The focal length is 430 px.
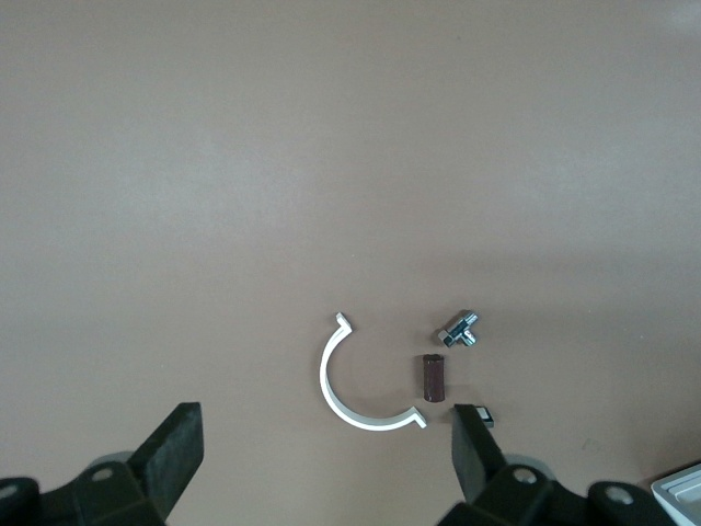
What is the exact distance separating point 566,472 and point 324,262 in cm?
47.7

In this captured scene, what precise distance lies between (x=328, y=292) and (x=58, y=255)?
38.1 centimetres

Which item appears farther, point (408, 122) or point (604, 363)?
point (604, 363)

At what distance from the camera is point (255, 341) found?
603mm

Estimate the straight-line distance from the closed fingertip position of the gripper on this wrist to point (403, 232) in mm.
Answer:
443

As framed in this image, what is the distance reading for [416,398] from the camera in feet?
2.010

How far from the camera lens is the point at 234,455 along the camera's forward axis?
2.047 ft

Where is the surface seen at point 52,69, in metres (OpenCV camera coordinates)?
(-0.403, -0.264, 0.561)

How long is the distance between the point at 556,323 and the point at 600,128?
273mm

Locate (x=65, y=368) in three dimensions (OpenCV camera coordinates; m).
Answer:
(-0.419, 0.146, 0.610)

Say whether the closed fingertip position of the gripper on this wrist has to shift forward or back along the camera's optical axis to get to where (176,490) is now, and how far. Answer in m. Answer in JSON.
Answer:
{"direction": "back", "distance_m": 0.037}

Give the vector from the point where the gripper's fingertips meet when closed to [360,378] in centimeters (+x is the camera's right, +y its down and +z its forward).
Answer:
(2.0, 9.7, 44.5)

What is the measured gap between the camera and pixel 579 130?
1.869ft

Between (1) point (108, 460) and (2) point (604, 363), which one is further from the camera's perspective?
(2) point (604, 363)

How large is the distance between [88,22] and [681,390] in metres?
0.971

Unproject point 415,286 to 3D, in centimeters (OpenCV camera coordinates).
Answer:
(8.6, 2.6, 59.4)

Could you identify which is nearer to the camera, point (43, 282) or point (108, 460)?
point (108, 460)

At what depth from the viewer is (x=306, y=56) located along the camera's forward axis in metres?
0.560

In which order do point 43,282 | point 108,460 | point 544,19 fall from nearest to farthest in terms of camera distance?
point 108,460, point 544,19, point 43,282

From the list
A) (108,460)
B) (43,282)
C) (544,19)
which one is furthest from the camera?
(43,282)

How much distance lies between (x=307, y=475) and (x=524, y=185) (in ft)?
1.704

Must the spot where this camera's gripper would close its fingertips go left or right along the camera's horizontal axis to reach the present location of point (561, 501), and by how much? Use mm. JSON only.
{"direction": "right", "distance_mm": 61}

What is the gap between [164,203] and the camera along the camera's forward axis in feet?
1.908

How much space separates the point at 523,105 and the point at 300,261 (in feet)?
1.203

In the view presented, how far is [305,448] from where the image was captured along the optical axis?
0.622 m

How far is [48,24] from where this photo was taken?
55.6cm

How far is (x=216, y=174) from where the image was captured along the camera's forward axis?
577mm
